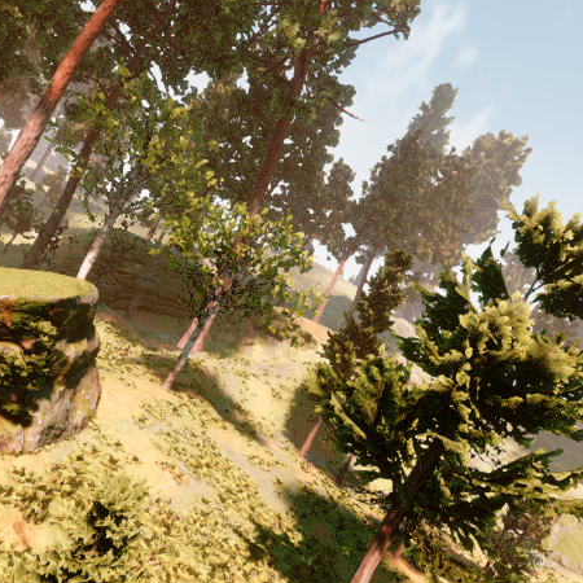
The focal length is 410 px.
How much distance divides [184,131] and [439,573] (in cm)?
2636

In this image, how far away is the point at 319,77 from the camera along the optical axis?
1705 inches

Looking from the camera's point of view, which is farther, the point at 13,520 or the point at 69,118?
the point at 69,118

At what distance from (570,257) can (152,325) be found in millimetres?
37673

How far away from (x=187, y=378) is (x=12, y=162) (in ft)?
52.3

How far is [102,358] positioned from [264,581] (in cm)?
1344

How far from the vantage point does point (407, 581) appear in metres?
17.4

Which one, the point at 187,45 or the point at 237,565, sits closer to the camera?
the point at 237,565

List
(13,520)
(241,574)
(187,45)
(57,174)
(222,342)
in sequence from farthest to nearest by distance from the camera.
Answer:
(57,174), (222,342), (187,45), (241,574), (13,520)

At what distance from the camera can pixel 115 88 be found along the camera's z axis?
33.9 m

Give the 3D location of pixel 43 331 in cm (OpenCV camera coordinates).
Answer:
(-714, 116, 1152)

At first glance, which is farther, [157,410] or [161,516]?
[157,410]

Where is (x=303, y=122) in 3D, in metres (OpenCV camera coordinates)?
(0.80, -12.17, 31.03)

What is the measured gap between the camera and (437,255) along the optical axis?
63858mm

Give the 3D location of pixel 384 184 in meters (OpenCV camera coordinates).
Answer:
(12.28, -14.14, 57.34)

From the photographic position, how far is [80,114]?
1115 inches

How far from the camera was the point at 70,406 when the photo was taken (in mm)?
13227

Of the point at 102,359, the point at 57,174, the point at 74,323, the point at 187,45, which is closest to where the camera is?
the point at 74,323

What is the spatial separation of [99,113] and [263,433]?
22111mm

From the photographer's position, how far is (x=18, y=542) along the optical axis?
858 cm

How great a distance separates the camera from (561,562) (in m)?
29.7

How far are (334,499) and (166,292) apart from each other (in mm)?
27787

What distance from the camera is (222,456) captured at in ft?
55.6
